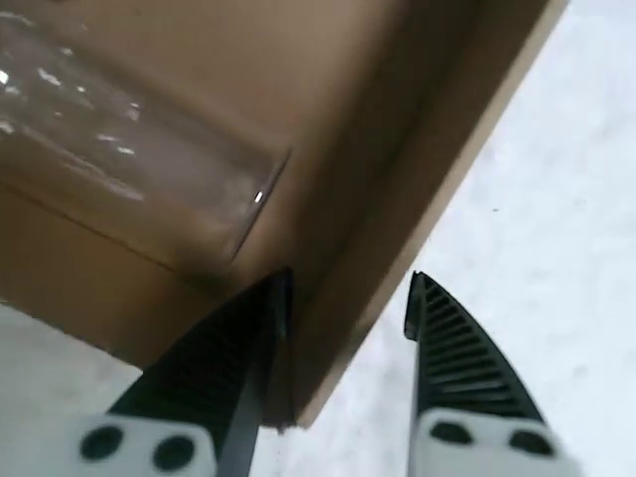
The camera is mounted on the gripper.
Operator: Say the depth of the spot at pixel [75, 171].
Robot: 14.6 cm
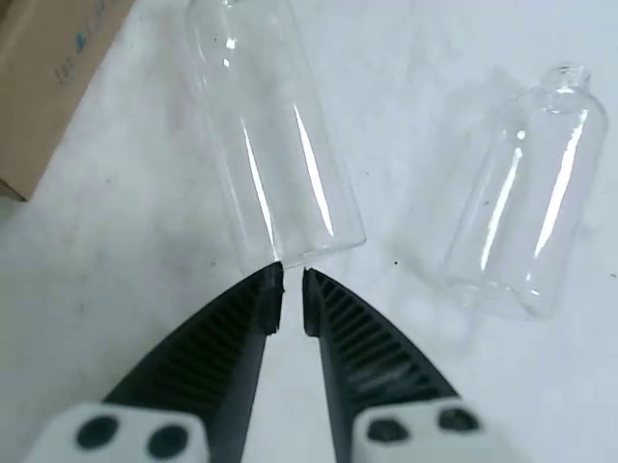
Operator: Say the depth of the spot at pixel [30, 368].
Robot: 14.4 cm
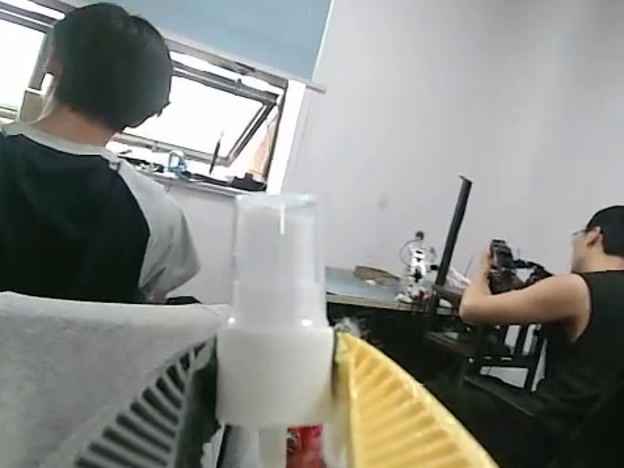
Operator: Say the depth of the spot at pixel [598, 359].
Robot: 161.8 cm
